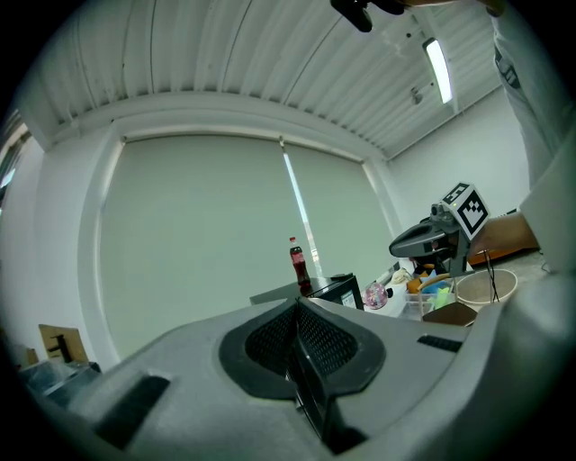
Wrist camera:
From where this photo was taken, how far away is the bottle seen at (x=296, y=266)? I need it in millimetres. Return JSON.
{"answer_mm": 624}
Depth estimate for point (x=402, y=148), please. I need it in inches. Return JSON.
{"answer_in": 90}
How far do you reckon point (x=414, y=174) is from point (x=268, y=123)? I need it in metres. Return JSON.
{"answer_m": 3.12}
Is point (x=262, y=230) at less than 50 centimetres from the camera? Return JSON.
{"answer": false}
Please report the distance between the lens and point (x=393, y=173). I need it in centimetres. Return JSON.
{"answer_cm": 265}
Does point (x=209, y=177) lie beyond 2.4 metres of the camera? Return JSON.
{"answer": false}
